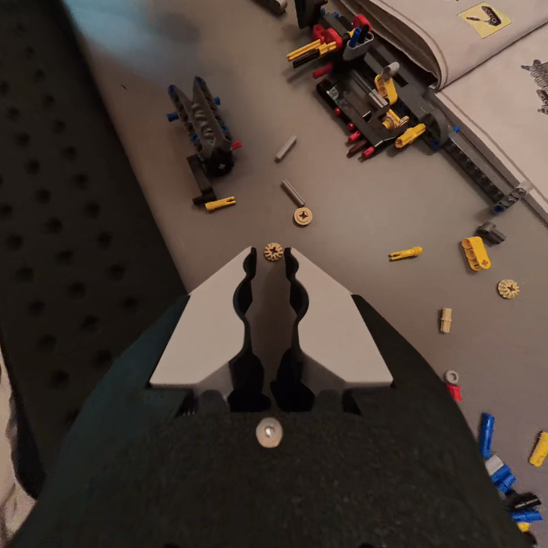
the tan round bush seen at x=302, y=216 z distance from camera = 165 mm
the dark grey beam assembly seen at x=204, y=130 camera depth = 156 mm
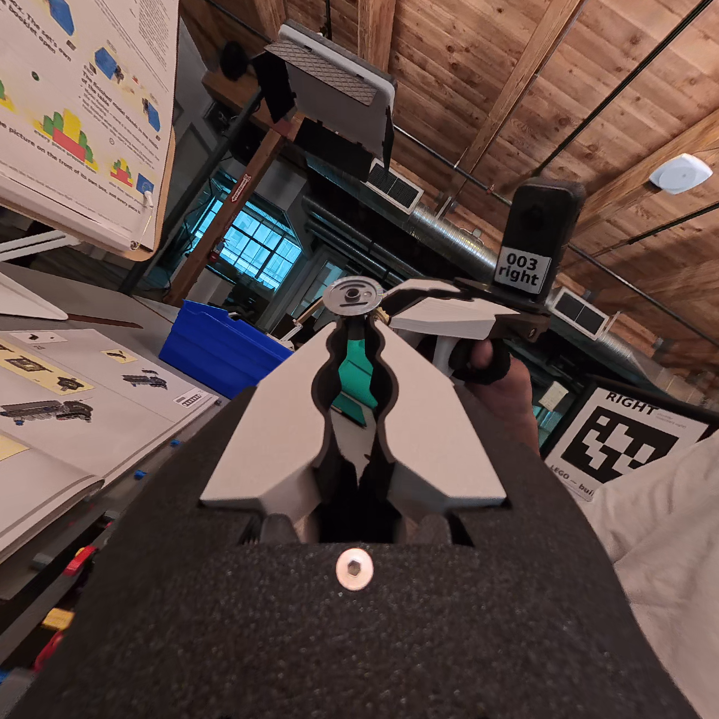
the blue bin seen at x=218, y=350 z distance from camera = 482 mm
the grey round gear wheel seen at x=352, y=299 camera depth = 141 mm
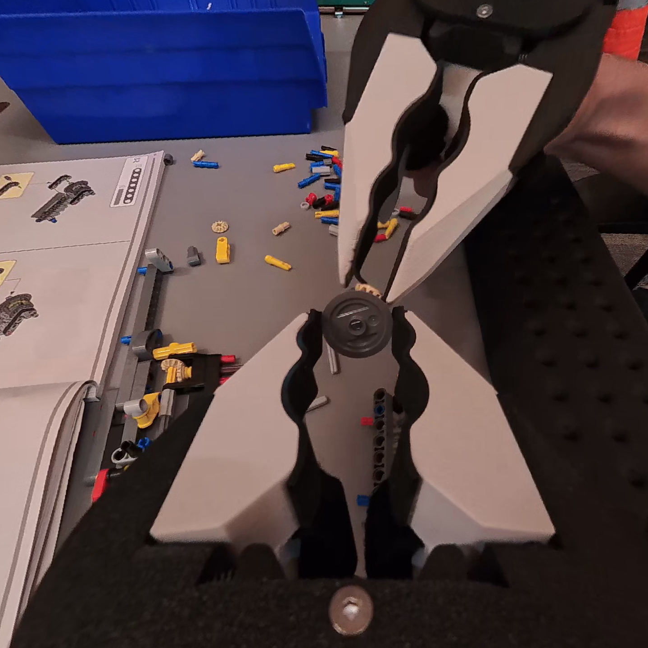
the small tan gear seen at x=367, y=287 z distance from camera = 148 mm
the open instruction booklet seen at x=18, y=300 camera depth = 273 mm
